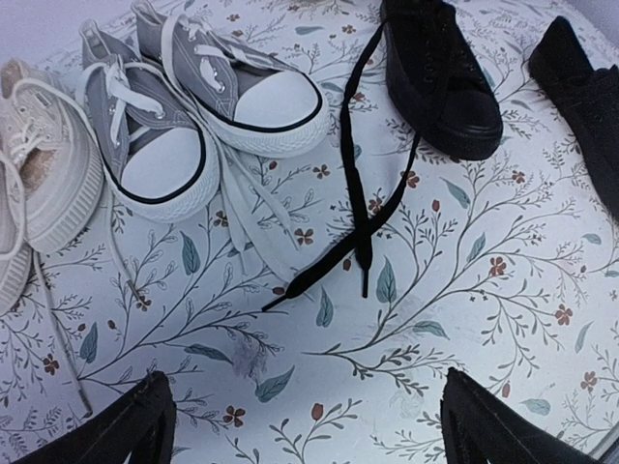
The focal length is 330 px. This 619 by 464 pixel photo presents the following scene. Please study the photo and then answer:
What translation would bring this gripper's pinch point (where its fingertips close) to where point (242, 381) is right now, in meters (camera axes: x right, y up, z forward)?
(-0.042, -0.049, 0.103)

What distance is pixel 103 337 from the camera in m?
0.21

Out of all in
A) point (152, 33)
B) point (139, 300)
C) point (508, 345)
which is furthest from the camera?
point (152, 33)

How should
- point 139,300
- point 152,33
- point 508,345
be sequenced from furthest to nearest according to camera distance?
point 152,33, point 139,300, point 508,345

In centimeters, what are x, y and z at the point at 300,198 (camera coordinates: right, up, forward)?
(-0.5, 2.1, 24.3)

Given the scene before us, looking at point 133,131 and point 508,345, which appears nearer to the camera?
point 508,345

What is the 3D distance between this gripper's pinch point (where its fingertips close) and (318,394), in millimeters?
113

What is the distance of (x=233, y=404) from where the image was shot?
191 millimetres

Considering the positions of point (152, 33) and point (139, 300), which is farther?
point (152, 33)

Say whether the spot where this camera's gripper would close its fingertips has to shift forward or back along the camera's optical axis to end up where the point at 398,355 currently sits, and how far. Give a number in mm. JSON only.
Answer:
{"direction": "forward", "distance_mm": 105}

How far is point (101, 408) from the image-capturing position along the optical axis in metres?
0.19

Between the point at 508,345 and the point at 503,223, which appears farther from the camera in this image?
the point at 503,223

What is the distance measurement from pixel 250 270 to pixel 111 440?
0.555 feet

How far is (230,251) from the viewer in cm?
23.0

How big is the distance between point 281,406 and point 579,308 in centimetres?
24.2

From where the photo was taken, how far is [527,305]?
8.03 inches

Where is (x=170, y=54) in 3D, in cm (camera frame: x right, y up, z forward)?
(-11.5, 14.7, 23.8)

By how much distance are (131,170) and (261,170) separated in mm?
100

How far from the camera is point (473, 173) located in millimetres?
246

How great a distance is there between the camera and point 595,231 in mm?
221

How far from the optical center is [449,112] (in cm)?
21.8

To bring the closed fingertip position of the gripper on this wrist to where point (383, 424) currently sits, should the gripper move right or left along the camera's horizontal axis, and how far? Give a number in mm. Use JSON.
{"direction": "right", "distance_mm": 49}

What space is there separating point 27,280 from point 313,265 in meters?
0.26

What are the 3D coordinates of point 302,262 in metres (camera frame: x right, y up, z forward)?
(-0.003, -0.024, 0.225)

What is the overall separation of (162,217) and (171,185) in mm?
25

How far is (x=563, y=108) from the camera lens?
26.2 cm

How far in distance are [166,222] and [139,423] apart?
174mm
